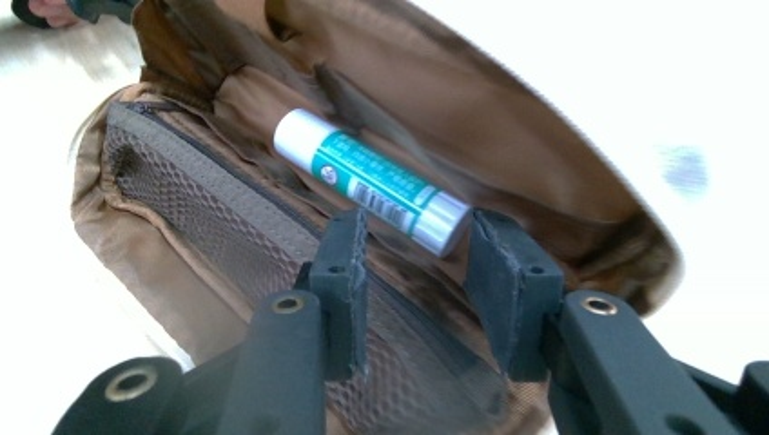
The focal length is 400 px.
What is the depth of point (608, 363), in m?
0.06
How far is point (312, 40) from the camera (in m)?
0.13
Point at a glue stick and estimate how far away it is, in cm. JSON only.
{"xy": [367, 176], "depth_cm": 13.7}
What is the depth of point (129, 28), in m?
0.28
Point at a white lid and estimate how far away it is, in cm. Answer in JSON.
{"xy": [441, 223], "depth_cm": 11.0}
